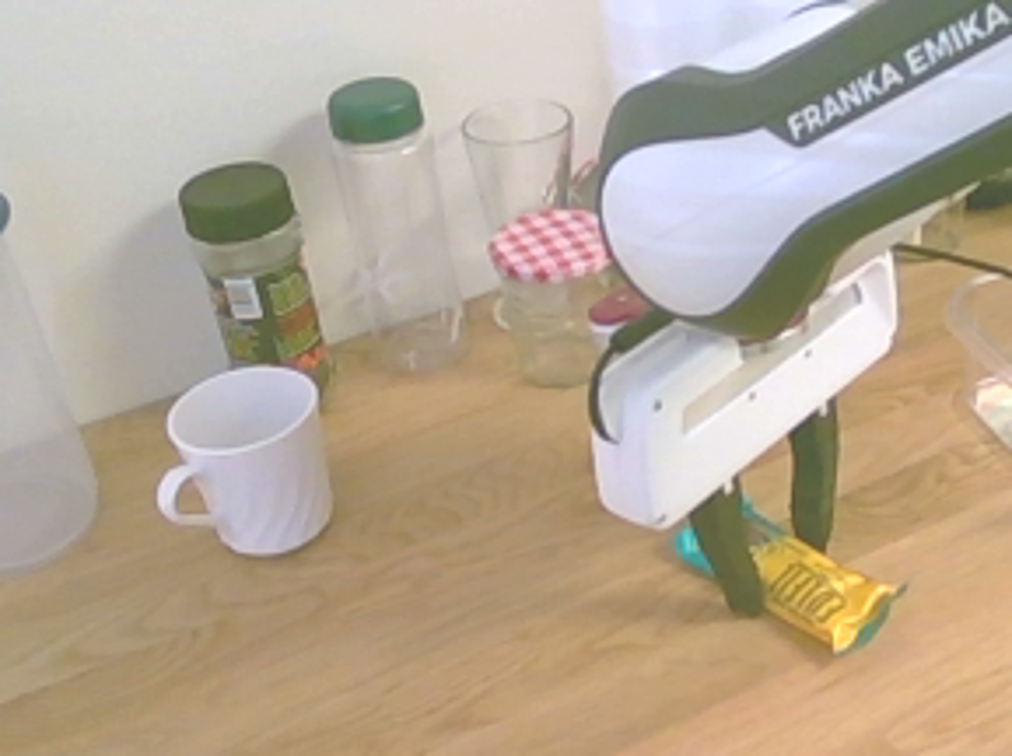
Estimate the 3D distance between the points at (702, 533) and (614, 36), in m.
0.249
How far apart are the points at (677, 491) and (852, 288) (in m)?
0.149
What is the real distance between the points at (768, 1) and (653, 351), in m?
0.159
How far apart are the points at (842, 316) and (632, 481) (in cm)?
15.2
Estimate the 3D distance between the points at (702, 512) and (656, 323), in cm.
11.2
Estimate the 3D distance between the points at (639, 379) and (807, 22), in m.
0.173
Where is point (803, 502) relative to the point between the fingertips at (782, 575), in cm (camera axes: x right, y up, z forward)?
1.2, 4.0, 0.7
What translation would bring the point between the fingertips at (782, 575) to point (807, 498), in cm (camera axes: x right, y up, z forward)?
1.4, 4.2, 0.3
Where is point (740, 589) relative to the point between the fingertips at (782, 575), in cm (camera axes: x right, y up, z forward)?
-2.5, -0.3, -4.2
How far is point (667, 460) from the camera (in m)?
0.618
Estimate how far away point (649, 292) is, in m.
0.496
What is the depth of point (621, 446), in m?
0.612
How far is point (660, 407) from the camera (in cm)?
60.5
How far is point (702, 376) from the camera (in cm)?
62.0
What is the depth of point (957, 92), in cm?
39.2
